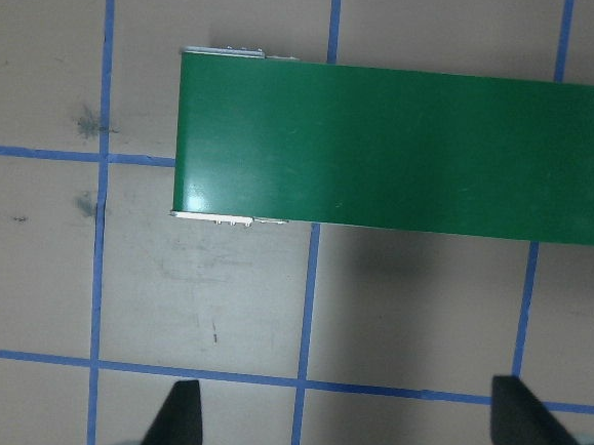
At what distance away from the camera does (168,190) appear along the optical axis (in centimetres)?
53.0

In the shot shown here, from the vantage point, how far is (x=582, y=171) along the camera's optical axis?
434 millimetres

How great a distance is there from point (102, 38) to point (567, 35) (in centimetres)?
49.9

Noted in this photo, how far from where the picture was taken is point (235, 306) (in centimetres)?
54.0

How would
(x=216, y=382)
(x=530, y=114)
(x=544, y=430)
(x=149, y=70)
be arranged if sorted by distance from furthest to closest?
(x=216, y=382), (x=149, y=70), (x=530, y=114), (x=544, y=430)

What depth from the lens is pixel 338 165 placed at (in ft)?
1.456

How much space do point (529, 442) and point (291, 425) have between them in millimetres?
473

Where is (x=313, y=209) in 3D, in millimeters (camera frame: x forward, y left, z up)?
(449, -16, 12)

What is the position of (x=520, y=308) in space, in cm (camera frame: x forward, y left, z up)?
(52.4, -24.9, -9.6)

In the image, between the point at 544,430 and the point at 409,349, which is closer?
the point at 544,430

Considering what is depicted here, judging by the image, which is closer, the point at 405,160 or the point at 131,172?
the point at 405,160

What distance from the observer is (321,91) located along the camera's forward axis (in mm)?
438

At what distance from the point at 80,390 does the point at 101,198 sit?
0.226 metres

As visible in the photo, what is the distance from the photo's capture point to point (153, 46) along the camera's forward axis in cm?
51.3

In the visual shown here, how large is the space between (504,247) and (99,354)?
1.556 ft

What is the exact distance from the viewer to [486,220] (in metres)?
0.441

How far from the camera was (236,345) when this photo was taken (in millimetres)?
545

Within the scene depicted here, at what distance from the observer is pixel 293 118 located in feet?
1.450

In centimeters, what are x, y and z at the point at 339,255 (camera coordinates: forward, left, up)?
(52.8, -4.7, -3.7)

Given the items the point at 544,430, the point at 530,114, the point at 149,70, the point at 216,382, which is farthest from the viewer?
the point at 216,382

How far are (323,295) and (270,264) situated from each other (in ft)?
0.229

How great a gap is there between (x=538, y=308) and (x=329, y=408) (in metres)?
0.260
